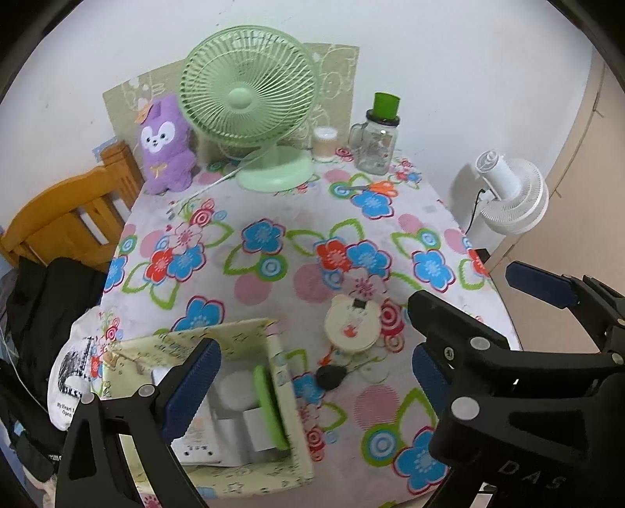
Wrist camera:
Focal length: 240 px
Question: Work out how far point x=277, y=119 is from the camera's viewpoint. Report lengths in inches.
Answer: 11.8 in.

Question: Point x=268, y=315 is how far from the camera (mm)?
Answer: 312 mm.

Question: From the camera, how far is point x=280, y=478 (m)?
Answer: 0.141 m.

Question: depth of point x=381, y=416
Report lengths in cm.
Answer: 24.4 cm.

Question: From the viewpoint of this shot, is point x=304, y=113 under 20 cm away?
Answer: No.

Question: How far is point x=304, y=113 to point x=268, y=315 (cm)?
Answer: 30.7 cm.

